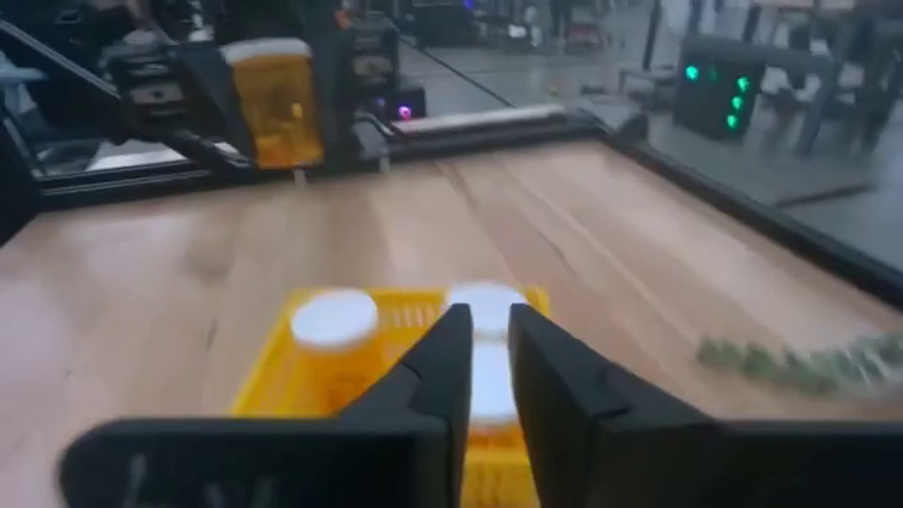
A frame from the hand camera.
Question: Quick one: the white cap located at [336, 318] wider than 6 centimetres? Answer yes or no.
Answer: no

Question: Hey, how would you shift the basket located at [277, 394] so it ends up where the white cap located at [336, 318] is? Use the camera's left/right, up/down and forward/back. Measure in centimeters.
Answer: 3 to the right / 4 up / 1 forward

